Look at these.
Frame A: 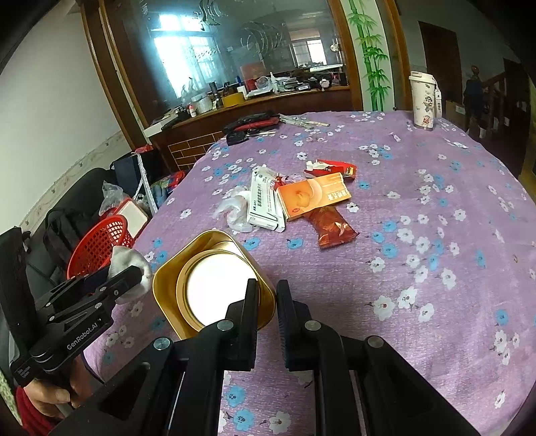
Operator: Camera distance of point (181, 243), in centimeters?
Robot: 32.0 cm.
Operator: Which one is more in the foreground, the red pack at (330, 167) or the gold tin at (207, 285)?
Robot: The gold tin.
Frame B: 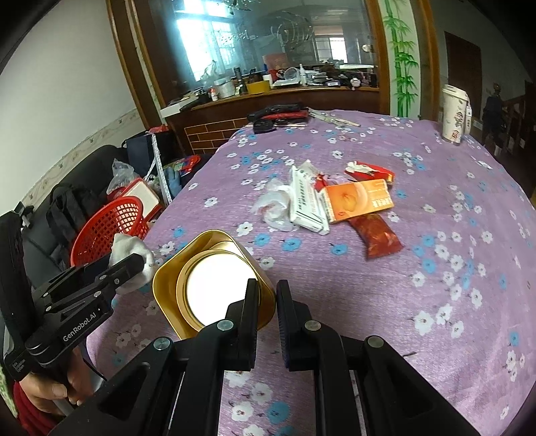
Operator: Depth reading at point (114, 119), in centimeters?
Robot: 107.6 cm.
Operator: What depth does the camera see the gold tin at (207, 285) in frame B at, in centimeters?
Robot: 12.0 cm.
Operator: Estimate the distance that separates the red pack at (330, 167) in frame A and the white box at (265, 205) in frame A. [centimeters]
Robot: 12.3 cm.
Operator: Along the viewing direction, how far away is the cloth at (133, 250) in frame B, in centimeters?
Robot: 17.3 cm.
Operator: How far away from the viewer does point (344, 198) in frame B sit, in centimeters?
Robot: 24.9 cm.
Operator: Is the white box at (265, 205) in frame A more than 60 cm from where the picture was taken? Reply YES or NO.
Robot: NO.
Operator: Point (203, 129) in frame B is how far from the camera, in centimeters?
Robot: 103.5 cm.
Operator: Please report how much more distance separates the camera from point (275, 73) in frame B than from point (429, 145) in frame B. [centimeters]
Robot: 42.0 cm.
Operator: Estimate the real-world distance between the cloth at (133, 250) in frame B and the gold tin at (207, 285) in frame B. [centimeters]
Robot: 11.0 cm.
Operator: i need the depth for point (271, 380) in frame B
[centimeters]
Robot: 14.8 cm.
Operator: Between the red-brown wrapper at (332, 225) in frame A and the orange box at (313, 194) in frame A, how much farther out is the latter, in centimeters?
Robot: 4.9 cm.
